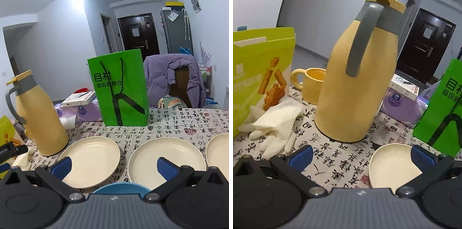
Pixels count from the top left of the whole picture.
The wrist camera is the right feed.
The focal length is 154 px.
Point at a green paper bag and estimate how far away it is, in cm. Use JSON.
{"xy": [455, 107], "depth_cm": 38.9}
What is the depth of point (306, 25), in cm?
294.5
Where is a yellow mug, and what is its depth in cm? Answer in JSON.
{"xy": [311, 84], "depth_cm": 40.0}
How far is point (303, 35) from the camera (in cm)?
306.6
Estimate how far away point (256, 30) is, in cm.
20.1
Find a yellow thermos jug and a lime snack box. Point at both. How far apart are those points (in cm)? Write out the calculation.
Yellow thermos jug: at (357, 94), depth ≈ 28.6 cm
Lime snack box: at (249, 82), depth ≈ 23.2 cm
Offset in the image plane ≈ 20.4 cm
Depth offset = 28.6 - 23.2 = 5.4 cm
Total distance = √(offset in the image plane² + depth offset²) = √(20.4² + 5.4²) = 21.1 cm
